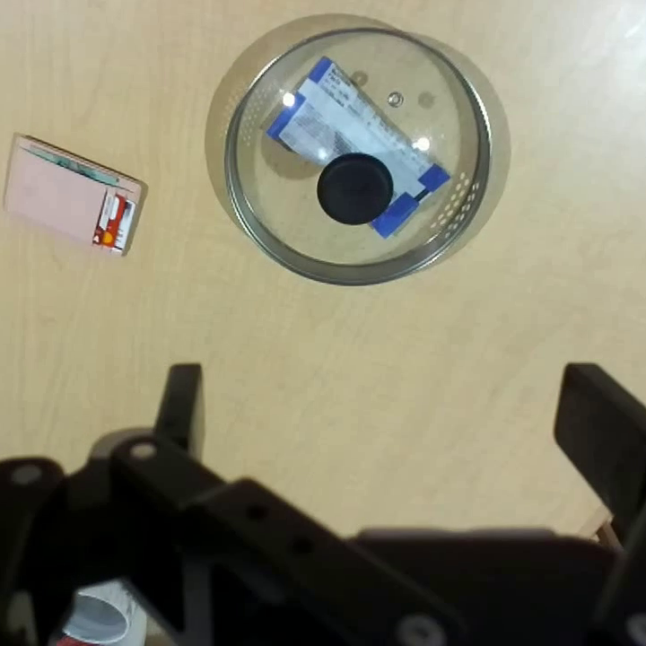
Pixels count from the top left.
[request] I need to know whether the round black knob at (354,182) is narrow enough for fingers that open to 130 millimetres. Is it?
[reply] yes
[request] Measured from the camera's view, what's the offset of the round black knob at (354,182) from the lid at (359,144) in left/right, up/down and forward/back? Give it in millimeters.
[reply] 10 millimetres left, 39 millimetres down, 46 millimetres back
